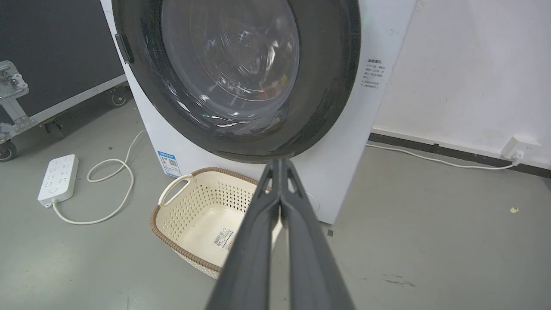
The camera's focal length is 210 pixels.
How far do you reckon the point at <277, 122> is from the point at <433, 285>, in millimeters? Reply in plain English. That's roughly 583 millimetres.
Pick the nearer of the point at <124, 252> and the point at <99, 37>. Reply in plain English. The point at <124, 252>, by the look of it.
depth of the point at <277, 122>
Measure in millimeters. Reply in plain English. Roughly 436 millimetres.
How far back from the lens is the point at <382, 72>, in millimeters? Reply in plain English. Somewhere near 340 millimetres.
